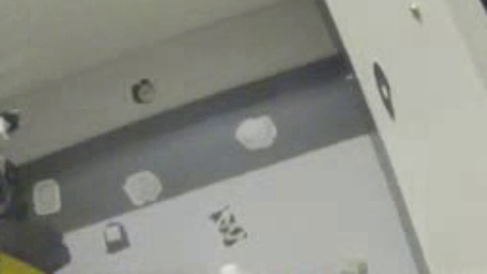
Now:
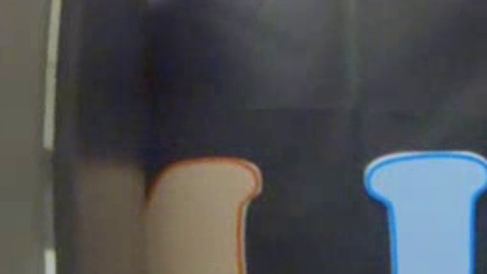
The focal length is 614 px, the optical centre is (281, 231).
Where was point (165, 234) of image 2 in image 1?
hidden
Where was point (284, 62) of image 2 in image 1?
out of view
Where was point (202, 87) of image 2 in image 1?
hidden
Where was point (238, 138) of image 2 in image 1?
hidden
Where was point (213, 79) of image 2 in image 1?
out of view
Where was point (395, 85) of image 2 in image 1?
out of view
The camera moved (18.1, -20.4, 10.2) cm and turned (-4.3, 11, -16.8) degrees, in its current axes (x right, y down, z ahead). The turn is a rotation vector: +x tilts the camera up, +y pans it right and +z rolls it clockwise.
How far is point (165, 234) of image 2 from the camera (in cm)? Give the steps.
Same point in image 1: hidden, so can't triangulate
Estimated depth ~ 72.5 cm
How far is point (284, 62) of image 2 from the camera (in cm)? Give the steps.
Same point in image 1: out of view, so can't triangulate
Estimated depth ~ 73.5 cm
